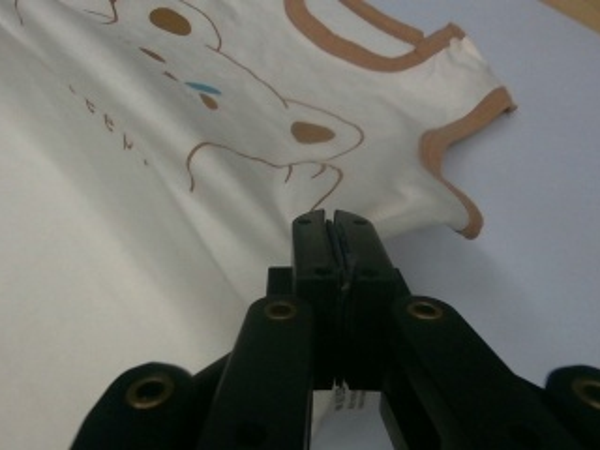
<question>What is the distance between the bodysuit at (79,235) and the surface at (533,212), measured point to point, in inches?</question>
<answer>8.5 in.</answer>
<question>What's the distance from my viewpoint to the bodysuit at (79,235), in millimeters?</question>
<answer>184 mm.</answer>
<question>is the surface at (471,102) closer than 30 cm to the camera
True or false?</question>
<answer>True.</answer>
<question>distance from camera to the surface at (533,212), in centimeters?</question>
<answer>20.2 cm.</answer>
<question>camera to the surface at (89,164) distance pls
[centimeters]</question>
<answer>20.0 cm.</answer>
